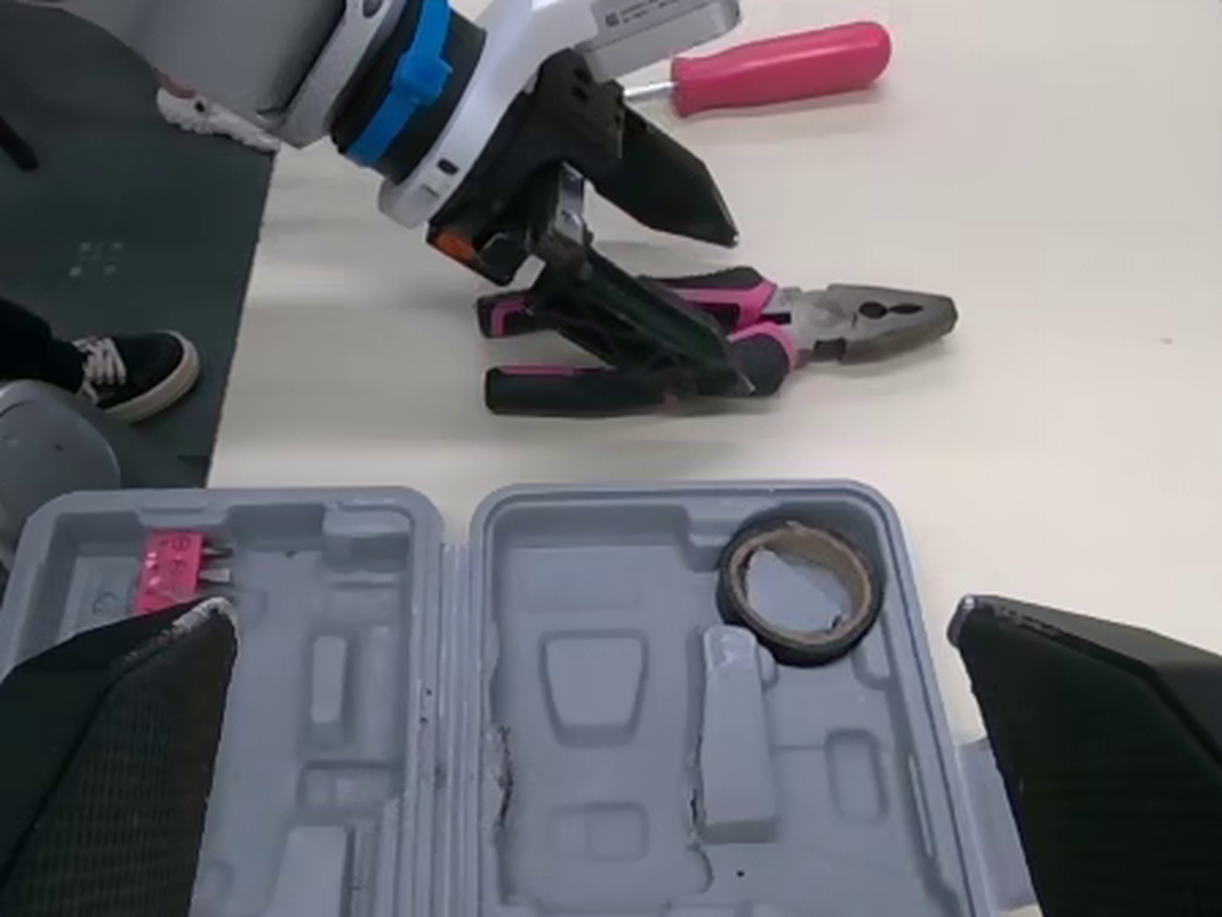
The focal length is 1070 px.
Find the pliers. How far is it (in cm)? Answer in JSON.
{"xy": [781, 328], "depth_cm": 34.3}
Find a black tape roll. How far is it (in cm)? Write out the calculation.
Location: (776, 528)
Opposite edges: (732, 541), (862, 637)
Apparent span = sqrt((862 - 732)**2 + (637 - 541)**2) = 162 px
True span ~ 4.3 cm
Depth = focal length * true span / apparent span = 1070 * 4.3 / 162 = 28.4 cm
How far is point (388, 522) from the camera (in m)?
0.31
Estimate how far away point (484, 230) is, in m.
0.30
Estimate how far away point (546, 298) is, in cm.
30.7
